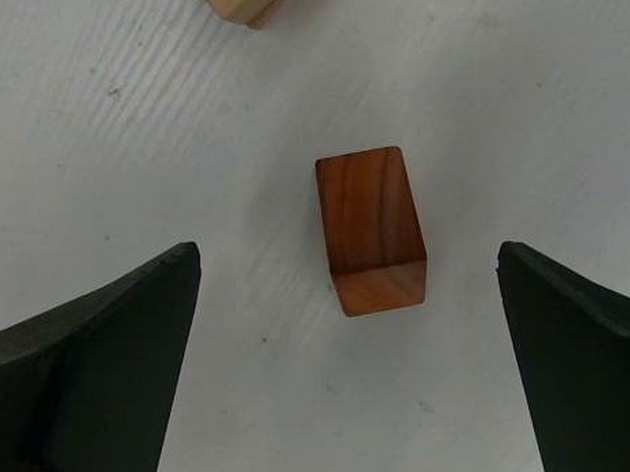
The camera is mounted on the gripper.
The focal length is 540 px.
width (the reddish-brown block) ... 0.03 m
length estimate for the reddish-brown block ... 0.05 m
